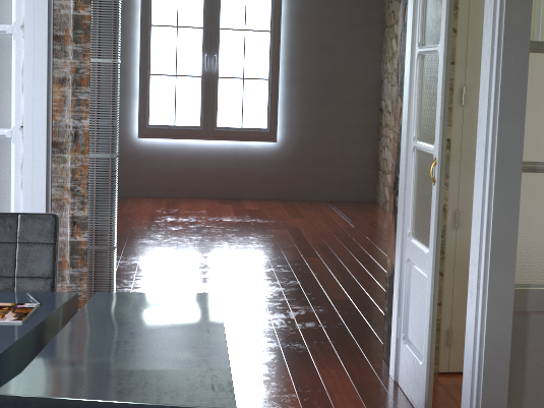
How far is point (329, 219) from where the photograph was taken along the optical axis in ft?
30.5

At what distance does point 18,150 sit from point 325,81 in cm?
696

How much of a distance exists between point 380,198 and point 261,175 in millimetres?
1421

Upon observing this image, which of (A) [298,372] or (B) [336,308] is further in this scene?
(B) [336,308]

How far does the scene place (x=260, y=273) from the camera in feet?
22.0

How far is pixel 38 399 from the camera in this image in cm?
224

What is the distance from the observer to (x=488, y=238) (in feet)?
10.2

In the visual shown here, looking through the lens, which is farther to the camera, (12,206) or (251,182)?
(251,182)

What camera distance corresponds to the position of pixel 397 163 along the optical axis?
177 inches

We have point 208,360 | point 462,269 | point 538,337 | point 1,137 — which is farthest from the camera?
point 462,269

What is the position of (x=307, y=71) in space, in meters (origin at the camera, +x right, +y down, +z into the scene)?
(0.42, -1.55, 10.46)

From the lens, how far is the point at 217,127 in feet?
33.9

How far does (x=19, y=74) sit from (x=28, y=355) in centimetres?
146

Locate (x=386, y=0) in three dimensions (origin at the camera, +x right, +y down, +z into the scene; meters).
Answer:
(1.33, -2.36, 10.30)

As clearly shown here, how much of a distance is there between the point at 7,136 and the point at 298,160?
6.91 m

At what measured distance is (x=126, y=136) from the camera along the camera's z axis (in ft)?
34.1

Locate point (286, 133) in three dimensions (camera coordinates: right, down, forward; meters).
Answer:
(0.17, -0.82, 10.54)

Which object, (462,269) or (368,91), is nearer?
(462,269)

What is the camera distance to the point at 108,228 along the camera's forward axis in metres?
3.90

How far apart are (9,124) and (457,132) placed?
210 centimetres

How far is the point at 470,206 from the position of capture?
439 centimetres

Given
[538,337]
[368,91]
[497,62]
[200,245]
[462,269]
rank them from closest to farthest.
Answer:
[497,62] < [538,337] < [462,269] < [200,245] < [368,91]

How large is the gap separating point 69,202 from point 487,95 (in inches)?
72.6
